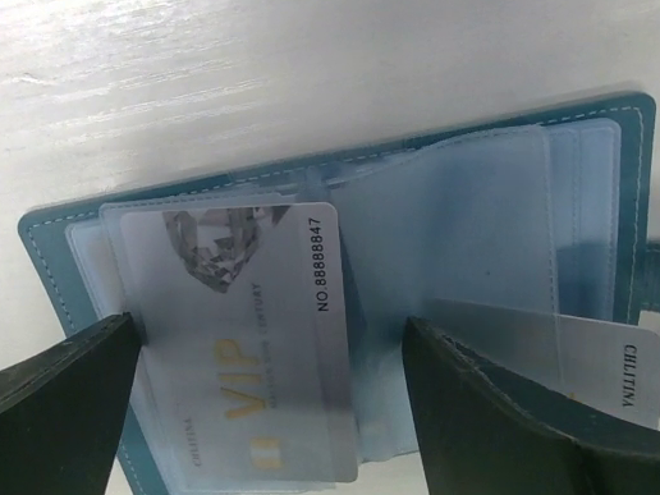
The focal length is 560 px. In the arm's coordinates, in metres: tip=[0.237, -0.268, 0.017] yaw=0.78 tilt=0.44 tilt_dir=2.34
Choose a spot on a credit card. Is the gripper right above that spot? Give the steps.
Credit card: pixel (229, 270)
Spot straight below the gripper: (270, 325)
Error right in the picture ≈ -0.009 m
Error up in the picture ≈ 0.019 m
Picture right, in the arm's axes = (cos(yaw), sin(yaw)) = (cos(0.78), sin(0.78)) = (0.711, 0.703)
Picture up, in the arm's axes = (-sin(yaw), cos(yaw)) = (-0.703, 0.711)
Move = error right * picture right + error up * picture up = -0.009 * (0.711, 0.703) + 0.019 * (-0.703, 0.711) = (-0.020, 0.007) m
New position = tip + move = (0.237, -0.268) + (-0.020, 0.007) = (0.217, -0.261) m
Distance to move = sqrt((-0.020)^2 + 0.007^2) = 0.021 m
Lined up (within 0.02 m)? 0.021 >= 0.02, so no
